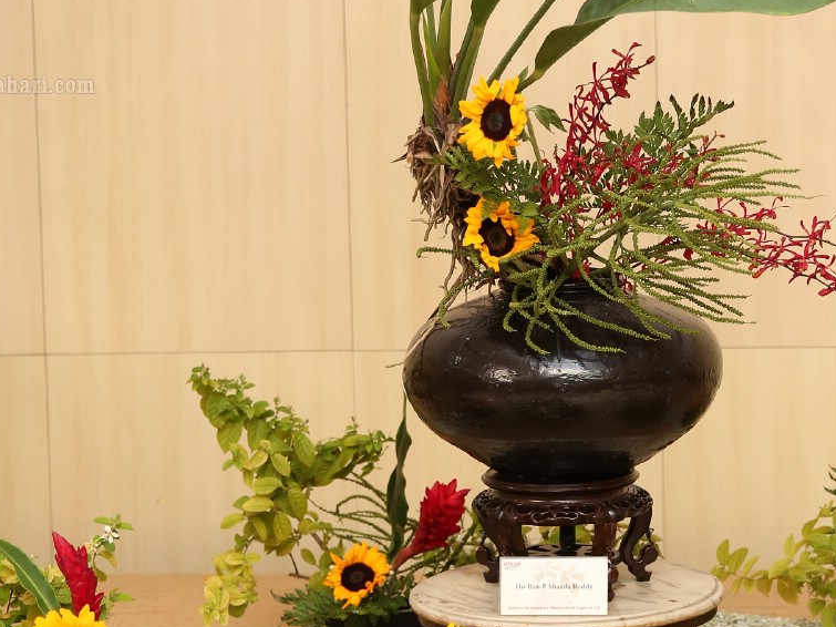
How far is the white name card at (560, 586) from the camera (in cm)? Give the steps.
Opposite edges: (498, 586), (608, 586)
Physical size ≈ 13.9 cm
Size in the image = 608 - 498 = 110 px
Focal length ≈ 1580 px
Depth = focal length · physical size / size in the image = 1580 · 13.9 / 110 = 199.7 cm
